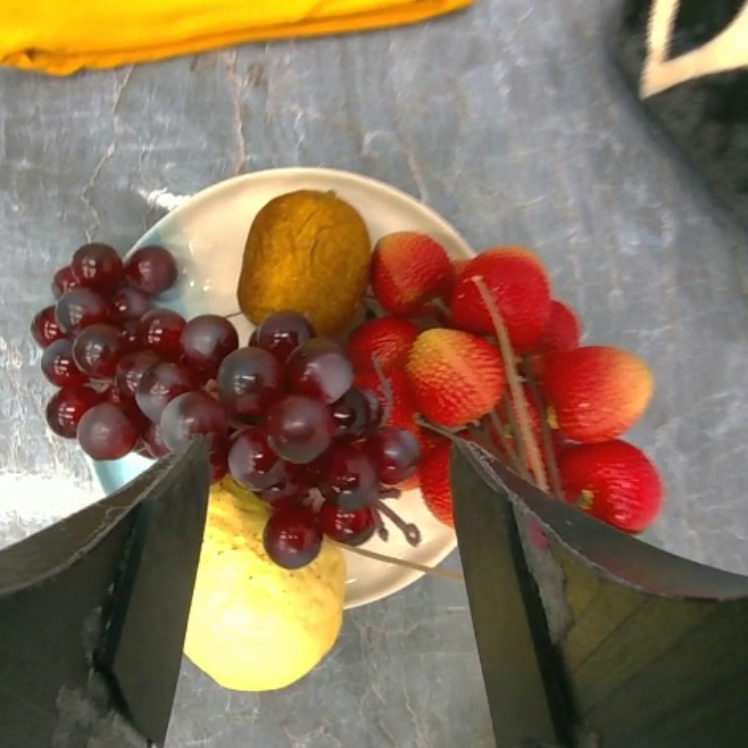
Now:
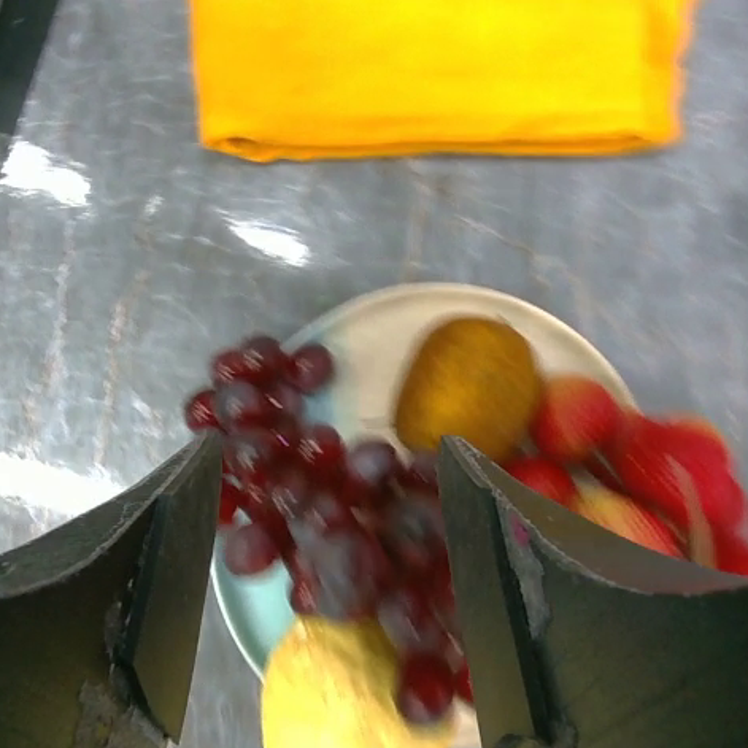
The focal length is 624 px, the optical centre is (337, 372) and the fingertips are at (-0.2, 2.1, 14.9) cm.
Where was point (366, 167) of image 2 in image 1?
[175, 65]
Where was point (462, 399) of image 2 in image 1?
[297, 270]
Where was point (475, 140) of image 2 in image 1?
[278, 22]
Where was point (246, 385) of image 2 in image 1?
[86, 292]
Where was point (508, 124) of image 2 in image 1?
[308, 1]
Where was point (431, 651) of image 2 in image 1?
[288, 494]
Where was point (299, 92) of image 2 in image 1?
out of view
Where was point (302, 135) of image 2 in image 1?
[99, 40]
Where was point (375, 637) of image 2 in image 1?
[241, 495]
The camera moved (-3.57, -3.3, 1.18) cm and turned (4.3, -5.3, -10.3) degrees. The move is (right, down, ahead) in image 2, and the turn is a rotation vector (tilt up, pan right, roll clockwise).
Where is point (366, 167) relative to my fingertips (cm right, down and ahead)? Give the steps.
In image 1: (175, 65)
Lens distortion: small
Corrected for the turn = (175, 65) rotated by (-4.3, 5.3, 10.3) degrees = (290, 108)
Shift in x = 290 − 366 = -76 px
Pixels from centre = 290 − 337 = -47 px
Depth = (focal length × move right − pixels from centre × move ahead) ÷ shift = (624 × (-3.57) − (-47) × 1.18) ÷ (-76) = (-2227.68 − (-55.46)) ÷ (-76) = -2172.22 ÷ (-76) = 28.6 cm
Right of the camera = (x − centre x) × depth ÷ focal length = (366 − 337) × 28.6 ÷ 624 = 1.3 cm
Down from the camera = (y − centre y) × depth ÷ focal length = (167 − 372) × 28.6 ÷ 624 = -9.4 cm
From the fingertips = (right, down, depth) − fingertips = (1.3, -9.4, 28.6) − (-0.2, 2.1, 14.9) = (1.5, -11.5, 13.7) cm
Is that point where the fingertips would close? no
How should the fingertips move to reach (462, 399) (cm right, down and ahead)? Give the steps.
In image 1: (297, 270)
Lens distortion: small
Corrected for the turn = (297, 270) rotated by (-4.3, 5.3, 10.3) degrees = (369, 317)
Shift in x = 369 − 462 = -93 px
Pixels from centre = 369 − 337 = 32 px
Depth = (focal length × move right − pixels from centre × move ahead) ÷ shift = (624 × (-3.57) − 32 × 1.18) ÷ (-93) = (-2227.68 − 37.76) ÷ (-93) = -2265.44 ÷ (-93) = 24.4 cm
Right of the camera = (x − centre x) × depth ÷ focal length = (462 − 337) × 24.4 ÷ 624 = 4.9 cm
Down from the camera = (y − centre y) × depth ÷ focal length = (399 − 372) × 24.4 ÷ 624 = 1.1 cm
From the fingertips = (right, down, depth) − fingertips = (4.9, 1.1, 24.4) − (-0.2, 2.1, 14.9) = (5.1, -1.0, 9.5) cm
Is that point where the fingertips would close? no
